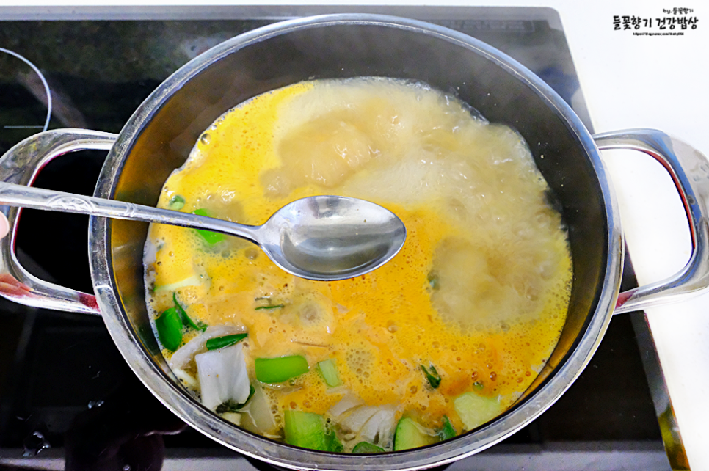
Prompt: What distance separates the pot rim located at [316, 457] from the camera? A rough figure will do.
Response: It's 21 cm away.

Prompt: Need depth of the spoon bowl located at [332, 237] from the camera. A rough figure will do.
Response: That's 28 cm.

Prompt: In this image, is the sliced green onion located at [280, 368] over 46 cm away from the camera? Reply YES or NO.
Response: NO.

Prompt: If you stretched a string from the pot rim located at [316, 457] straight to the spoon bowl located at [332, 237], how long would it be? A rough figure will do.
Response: It comes to 11 cm.

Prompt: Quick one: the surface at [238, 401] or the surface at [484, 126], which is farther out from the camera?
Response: The surface at [484, 126] lies farther out.

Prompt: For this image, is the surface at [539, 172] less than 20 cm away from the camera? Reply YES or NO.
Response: NO.

